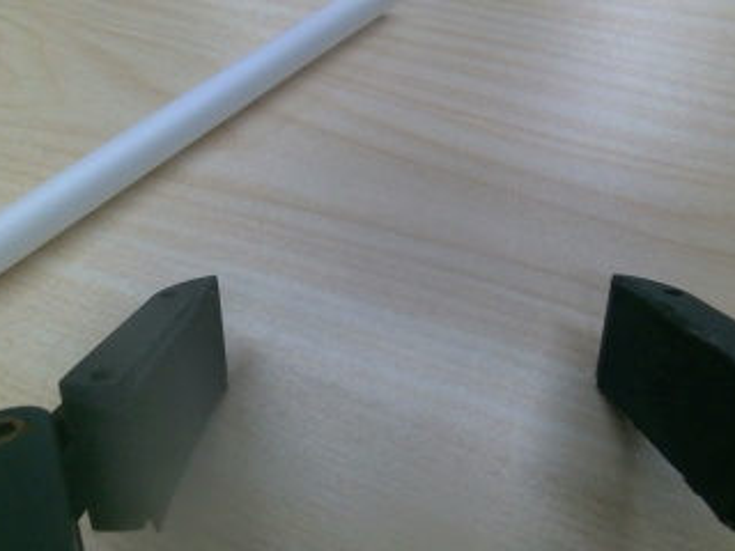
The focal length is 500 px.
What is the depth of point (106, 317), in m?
0.113
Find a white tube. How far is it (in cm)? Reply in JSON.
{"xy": [111, 166], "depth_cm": 12.6}
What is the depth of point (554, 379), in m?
0.105
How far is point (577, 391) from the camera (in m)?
0.104
